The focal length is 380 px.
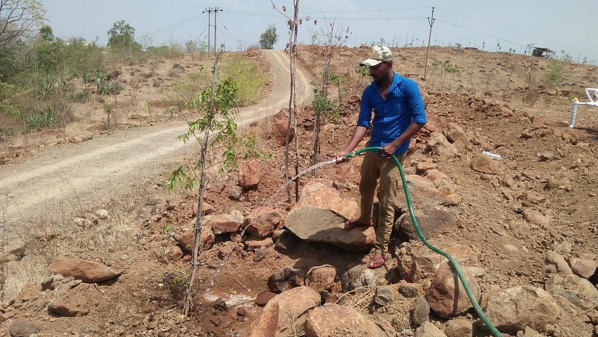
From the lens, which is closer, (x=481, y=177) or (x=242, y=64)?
(x=481, y=177)

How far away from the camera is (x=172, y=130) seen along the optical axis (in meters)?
9.73

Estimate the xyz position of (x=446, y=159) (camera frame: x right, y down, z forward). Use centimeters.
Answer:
(219, -14, 564)

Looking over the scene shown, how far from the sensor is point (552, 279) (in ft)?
9.37

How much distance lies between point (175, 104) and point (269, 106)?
3.12m

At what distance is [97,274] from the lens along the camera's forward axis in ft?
11.7

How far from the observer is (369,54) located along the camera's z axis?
82.9 feet

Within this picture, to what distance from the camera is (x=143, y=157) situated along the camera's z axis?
746cm

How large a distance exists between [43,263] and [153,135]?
571 centimetres

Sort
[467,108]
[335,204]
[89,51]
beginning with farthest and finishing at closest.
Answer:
[89,51]
[467,108]
[335,204]

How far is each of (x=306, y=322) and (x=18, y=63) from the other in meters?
14.8

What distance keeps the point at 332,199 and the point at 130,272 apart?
2280 millimetres

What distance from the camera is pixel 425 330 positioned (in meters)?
2.50

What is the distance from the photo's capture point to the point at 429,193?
402 cm

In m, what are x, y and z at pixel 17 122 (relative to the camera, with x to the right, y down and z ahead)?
(-7.87, -1.29, 10.64)

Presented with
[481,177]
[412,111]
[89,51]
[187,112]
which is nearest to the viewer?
[412,111]

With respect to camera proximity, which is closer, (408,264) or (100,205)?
(408,264)

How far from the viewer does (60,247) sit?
412cm

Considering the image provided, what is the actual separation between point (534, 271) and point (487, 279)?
432 mm

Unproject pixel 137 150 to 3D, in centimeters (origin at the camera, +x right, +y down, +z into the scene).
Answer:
(-338, -38, 795)

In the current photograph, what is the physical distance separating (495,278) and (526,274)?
309mm

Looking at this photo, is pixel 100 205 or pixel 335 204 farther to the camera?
pixel 100 205

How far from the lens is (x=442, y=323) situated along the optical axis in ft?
8.80
